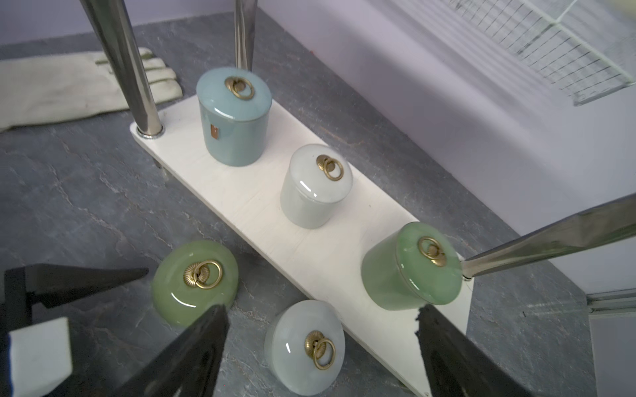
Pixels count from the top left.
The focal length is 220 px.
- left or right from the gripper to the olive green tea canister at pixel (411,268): right
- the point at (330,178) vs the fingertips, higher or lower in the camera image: higher
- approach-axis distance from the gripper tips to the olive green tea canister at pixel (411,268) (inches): 4.0
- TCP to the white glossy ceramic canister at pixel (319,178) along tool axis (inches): 6.0
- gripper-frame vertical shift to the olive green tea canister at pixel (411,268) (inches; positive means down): 2.8
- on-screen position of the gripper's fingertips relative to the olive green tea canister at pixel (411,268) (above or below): below
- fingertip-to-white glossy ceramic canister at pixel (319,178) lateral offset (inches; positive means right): -0.1
